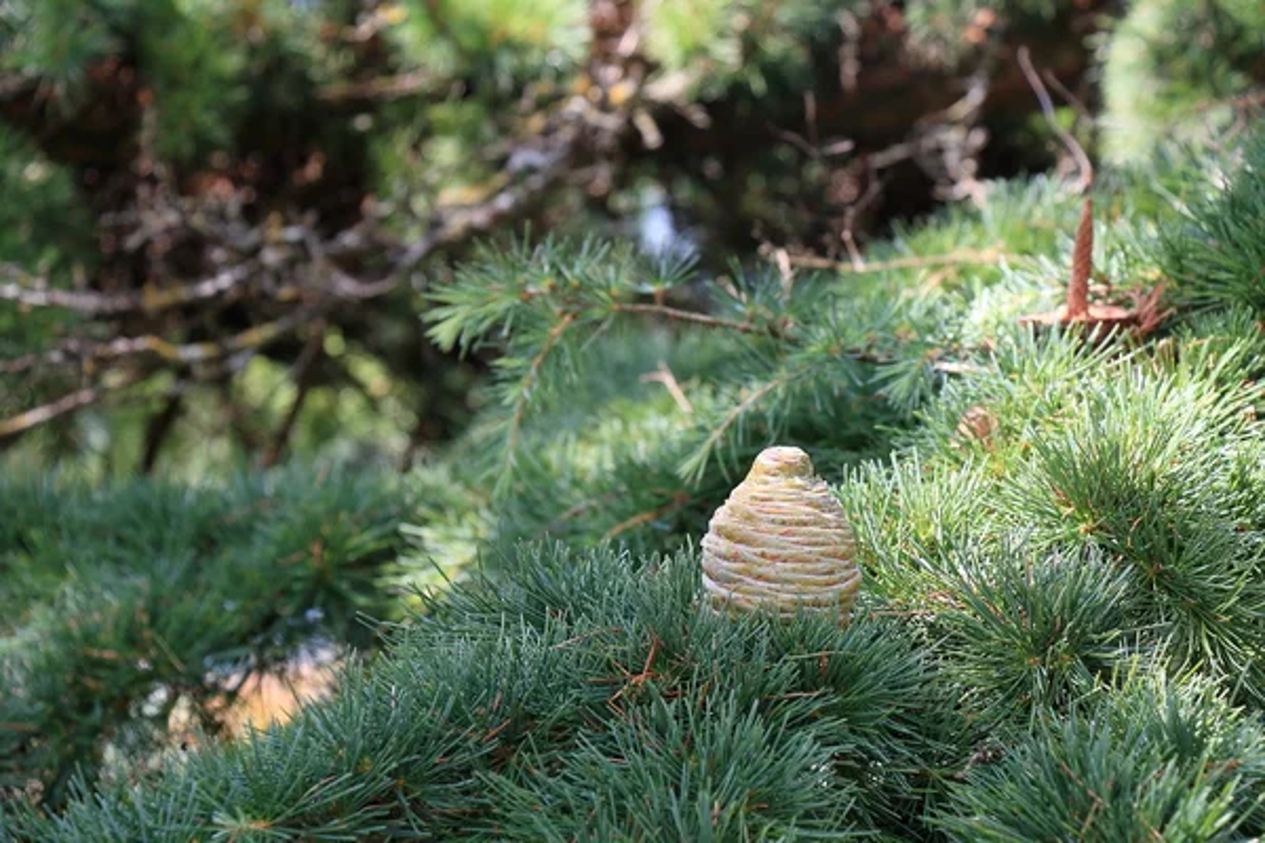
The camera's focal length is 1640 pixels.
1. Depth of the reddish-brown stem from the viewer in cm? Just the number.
65.1
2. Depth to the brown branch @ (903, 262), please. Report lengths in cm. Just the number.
83.0
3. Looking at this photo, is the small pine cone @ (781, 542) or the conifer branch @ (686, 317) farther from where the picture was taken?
conifer branch
